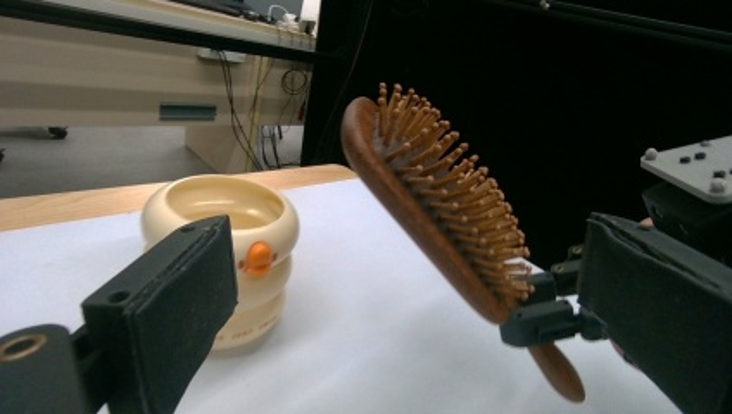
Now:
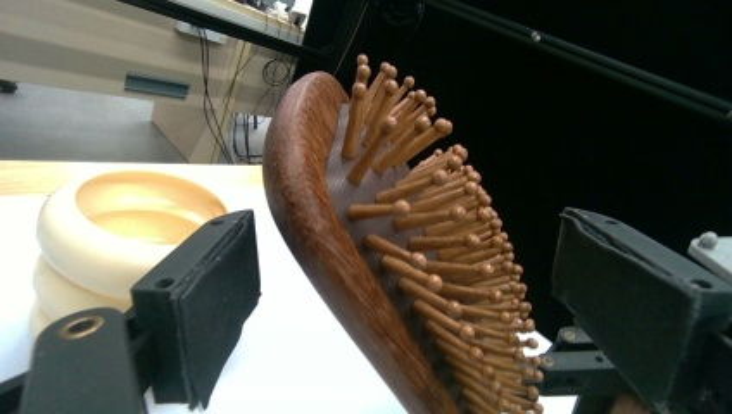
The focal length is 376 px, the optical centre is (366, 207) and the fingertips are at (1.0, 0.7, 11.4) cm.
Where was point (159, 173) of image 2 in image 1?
[223, 177]
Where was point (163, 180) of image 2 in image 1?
[226, 183]
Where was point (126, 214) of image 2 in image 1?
[202, 213]
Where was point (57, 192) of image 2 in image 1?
[151, 199]
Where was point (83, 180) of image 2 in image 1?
[169, 188]
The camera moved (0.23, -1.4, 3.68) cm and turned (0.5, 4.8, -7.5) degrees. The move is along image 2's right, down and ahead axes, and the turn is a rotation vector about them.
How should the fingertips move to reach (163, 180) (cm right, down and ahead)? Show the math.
Match in image 1: (226, 183)
Lens distortion: small
With the camera's turn undone = (226, 183) rotated by (-0.5, -4.8, 7.5) degrees = (193, 165)
Shift in x = 193 - 163 = 30 px
Pixels from centre = 193 - 366 = -173 px
Depth = (focal length · move right - pixels from centre · move ahead) / shift = (376 · 0.23 - (-173) · 3.68) / 30 = (86.48 - (-636.64)) / 30 = 723.12 / 30 = 24.1 cm
Right of the camera ≈ -13.2 cm
Down from the camera ≈ -1.7 cm
Offset = (right, down, depth) - fingertips = (-13.2, -1.7, 24.1) - (1.0, 0.7, 11.4) = (-14.2, -2.4, 12.7) cm
Between the fingers? no
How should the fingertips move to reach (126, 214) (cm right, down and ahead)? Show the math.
Match in image 1: (202, 213)
Lens distortion: small
With the camera's turn undone = (202, 213) rotated by (-0.5, -4.8, 7.5) degrees = (164, 192)
Shift in x = 164 - 126 = 38 px
Pixels from centre = 164 - 366 = -202 px
Depth = (focal length · move right - pixels from centre · move ahead) / shift = (376 · 0.23 - (-202) · 3.68) / 38 = (86.48 - (-743.36)) / 38 = 829.84 / 38 = 21.8 cm
Right of the camera ≈ -14.1 cm
Down from the camera ≈ 0.5 cm
Offset = (right, down, depth) - fingertips = (-14.1, 0.5, 21.8) - (1.0, 0.7, 11.4) = (-15.1, -0.2, 10.4) cm
Between the fingers? no
